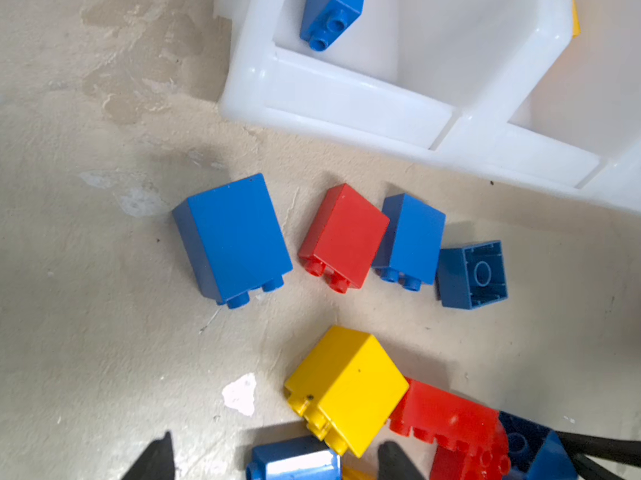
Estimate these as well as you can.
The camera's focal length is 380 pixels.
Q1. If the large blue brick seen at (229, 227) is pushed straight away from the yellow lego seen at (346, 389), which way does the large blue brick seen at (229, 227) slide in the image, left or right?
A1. Left

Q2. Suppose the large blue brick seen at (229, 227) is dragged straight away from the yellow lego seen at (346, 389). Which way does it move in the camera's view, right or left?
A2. Left

